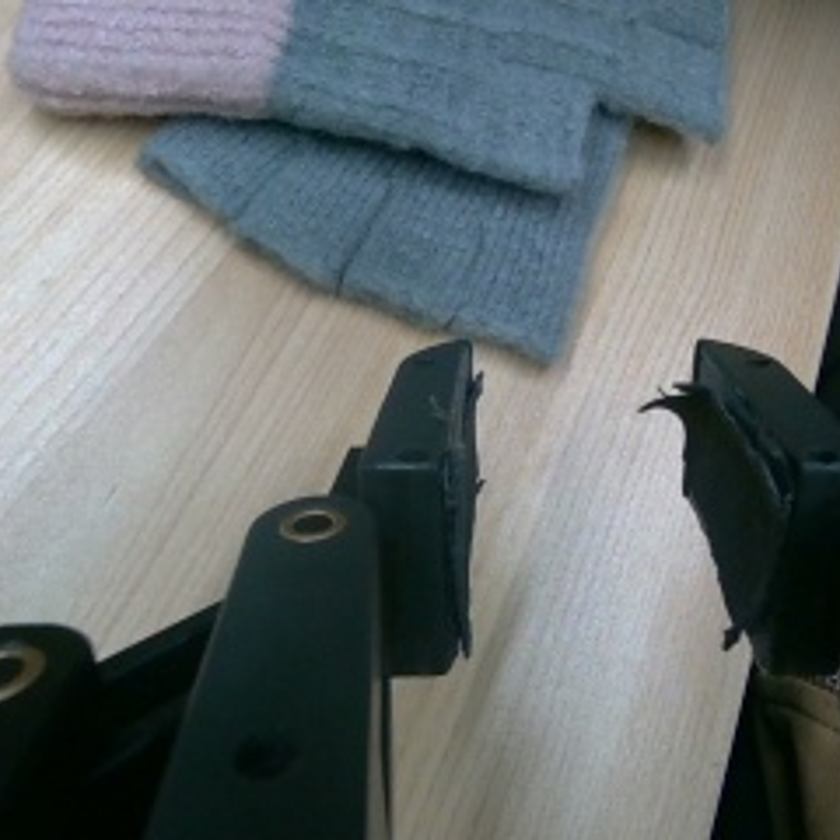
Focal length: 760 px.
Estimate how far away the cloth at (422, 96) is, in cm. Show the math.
True size ≈ 15.6 cm
Edge pixels: (36, 96), (722, 96)
Size in pixels = 722 − 36 = 686 px
Distance from the camera = focal length × true size / size in pixels = 760 × 15.6 / 686 = 17.3 cm
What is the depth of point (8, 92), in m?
0.157
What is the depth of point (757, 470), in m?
0.084
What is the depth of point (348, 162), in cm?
16.3
